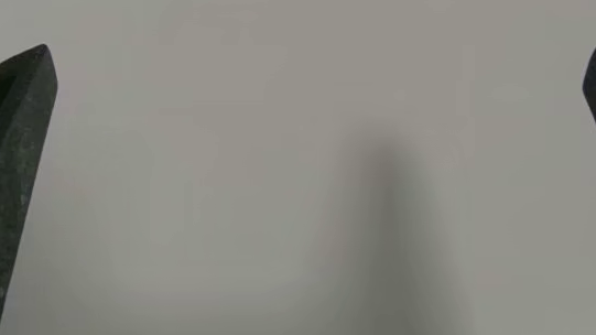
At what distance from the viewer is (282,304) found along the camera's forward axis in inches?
6.92

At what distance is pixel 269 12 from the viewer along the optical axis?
0.213m

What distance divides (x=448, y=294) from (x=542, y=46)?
80mm

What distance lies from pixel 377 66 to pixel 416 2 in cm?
2.7

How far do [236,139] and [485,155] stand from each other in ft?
0.219

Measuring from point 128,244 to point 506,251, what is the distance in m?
0.094

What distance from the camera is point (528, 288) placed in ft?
0.582

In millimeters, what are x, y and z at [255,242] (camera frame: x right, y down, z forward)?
(-11, 19, 182)

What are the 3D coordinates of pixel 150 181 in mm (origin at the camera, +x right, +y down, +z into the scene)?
(-40, 3, 189)

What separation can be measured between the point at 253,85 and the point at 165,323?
70 mm

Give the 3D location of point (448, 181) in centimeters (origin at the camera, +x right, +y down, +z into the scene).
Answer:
(3.9, 0.3, 18.9)

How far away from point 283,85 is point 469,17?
60 millimetres

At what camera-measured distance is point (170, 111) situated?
198 mm

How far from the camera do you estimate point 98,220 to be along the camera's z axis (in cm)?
18.4

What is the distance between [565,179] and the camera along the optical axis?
0.189 metres

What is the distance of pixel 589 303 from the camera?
0.176 meters

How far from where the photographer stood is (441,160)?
192 mm

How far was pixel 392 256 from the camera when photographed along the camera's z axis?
181 millimetres
